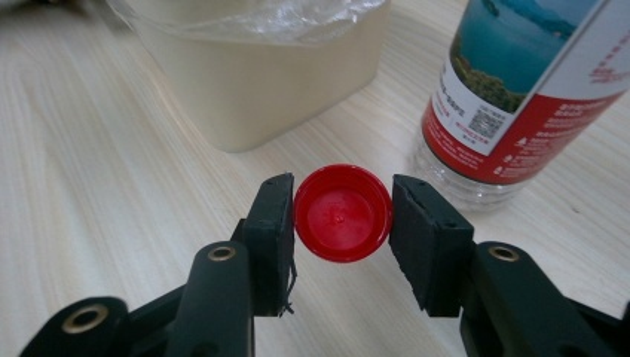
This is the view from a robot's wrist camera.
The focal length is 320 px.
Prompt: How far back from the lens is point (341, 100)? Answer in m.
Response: 0.227m

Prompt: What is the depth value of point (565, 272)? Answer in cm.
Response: 15.9cm

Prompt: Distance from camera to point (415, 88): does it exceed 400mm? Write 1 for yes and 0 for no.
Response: 0

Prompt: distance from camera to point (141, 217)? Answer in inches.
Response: 7.3in

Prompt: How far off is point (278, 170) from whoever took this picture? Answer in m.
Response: 0.200m

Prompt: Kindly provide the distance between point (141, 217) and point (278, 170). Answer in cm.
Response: 8.4cm

